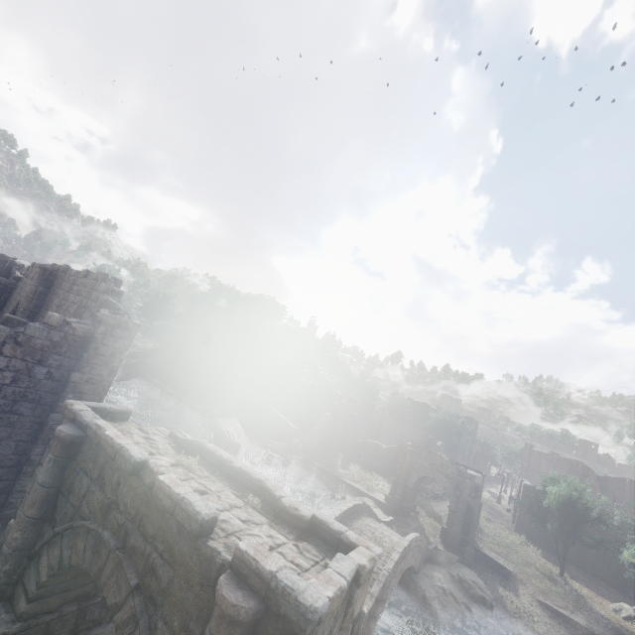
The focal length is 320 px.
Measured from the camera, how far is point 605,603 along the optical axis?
2744 centimetres

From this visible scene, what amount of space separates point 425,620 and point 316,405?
33.6m

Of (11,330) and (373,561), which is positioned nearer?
(373,561)

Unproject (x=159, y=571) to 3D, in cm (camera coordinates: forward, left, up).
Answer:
(500, 249, -400)

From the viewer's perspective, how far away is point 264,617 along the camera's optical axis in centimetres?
401

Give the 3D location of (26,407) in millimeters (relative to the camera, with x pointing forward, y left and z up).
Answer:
(10289, 9437, -2910)

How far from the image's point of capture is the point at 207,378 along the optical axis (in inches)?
1877

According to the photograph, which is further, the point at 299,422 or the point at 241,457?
the point at 299,422

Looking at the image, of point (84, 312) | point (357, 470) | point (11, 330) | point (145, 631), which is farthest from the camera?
point (357, 470)

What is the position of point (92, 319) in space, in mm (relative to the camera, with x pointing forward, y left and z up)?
(11664, 8256, -91)

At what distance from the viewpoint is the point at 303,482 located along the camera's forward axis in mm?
32812

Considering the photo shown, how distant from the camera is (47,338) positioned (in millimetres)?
10422

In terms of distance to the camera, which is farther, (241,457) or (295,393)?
(295,393)

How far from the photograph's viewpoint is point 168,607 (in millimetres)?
4711

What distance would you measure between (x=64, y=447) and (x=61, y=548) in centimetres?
190

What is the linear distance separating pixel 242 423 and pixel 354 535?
1539 inches

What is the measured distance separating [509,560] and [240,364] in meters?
41.9

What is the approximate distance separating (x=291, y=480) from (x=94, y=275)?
1084 inches

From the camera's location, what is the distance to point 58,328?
34.8 feet

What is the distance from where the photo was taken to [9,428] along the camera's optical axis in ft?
33.0

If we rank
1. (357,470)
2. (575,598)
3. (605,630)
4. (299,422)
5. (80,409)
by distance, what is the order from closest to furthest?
(80,409), (605,630), (575,598), (357,470), (299,422)

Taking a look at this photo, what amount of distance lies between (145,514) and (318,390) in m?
47.2

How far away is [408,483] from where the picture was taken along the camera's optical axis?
3142cm
